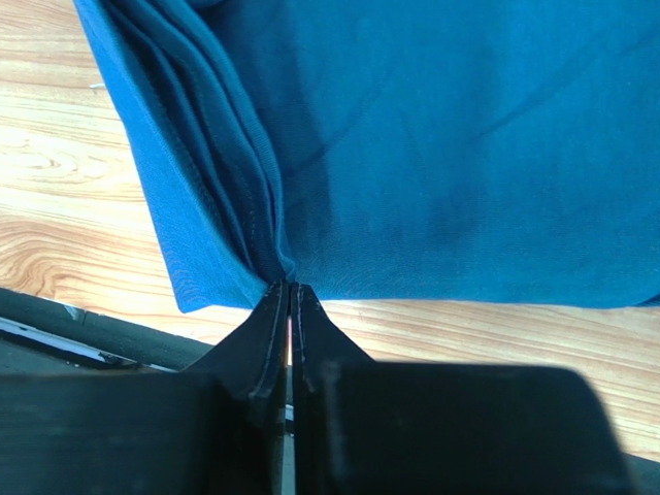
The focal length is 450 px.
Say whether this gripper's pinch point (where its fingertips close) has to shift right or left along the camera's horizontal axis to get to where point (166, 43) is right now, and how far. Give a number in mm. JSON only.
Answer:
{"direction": "left", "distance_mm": 46}

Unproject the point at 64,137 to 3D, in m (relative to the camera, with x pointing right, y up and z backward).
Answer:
(-0.128, 0.053, -0.201)

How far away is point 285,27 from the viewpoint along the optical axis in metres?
0.15

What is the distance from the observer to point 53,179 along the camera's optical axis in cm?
21.2

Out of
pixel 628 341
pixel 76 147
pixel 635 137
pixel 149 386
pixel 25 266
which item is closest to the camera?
pixel 149 386

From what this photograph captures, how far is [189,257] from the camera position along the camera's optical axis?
0.18m

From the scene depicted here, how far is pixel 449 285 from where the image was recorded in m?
0.17

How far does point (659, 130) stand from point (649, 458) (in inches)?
4.58

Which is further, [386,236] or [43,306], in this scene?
[43,306]

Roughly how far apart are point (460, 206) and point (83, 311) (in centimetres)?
22.7

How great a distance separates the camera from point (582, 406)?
3.4 cm

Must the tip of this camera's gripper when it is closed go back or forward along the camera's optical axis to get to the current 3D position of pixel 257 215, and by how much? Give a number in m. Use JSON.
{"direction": "forward", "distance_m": 0.024}

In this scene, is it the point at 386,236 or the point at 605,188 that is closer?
the point at 605,188

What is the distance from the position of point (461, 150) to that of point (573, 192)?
3.5 centimetres

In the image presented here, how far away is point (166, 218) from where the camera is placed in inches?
7.07

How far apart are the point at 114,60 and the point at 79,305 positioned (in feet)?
0.45

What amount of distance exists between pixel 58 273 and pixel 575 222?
24.2 cm

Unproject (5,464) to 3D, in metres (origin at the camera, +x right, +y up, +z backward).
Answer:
(-0.022, -0.015, -0.028)

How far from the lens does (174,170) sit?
166 mm

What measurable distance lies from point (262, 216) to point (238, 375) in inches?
4.06

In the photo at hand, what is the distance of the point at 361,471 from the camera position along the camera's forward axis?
0.03 meters

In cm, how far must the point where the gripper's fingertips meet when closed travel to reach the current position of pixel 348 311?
4.3

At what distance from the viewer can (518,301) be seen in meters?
0.16

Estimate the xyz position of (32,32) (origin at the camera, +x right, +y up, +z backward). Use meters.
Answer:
(-0.135, 0.098, -0.188)

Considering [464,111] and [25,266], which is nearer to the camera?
[464,111]

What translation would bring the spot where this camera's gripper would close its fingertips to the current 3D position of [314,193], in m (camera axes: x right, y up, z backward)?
(0.008, 0.037, -0.017)

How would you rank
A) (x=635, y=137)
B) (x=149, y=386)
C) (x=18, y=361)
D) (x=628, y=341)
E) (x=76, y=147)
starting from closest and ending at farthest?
(x=149, y=386) → (x=635, y=137) → (x=628, y=341) → (x=76, y=147) → (x=18, y=361)
